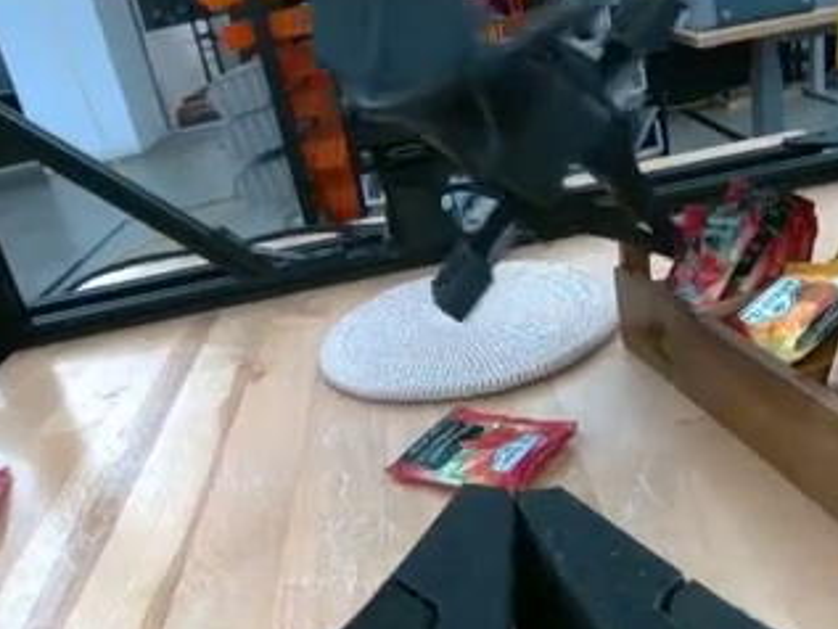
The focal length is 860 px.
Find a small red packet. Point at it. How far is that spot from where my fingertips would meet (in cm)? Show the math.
Where the fingertips would meet: at (507, 504), depth ≈ 10.9 cm
Small red packet: at (482, 447), depth ≈ 42.9 cm
Forward = object depth − fingertip depth = 42.9 − 10.9 = 32.0 cm
Right of the fingertips ≈ 1.9 cm
Down from the fingertips ≈ 2.6 cm
Distance = √(forward² + right² + down²) = √(32.0² + 1.9² + 2.6²) = 32.2 cm
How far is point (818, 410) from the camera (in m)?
0.32
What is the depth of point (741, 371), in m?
0.37
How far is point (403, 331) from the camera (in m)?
0.58
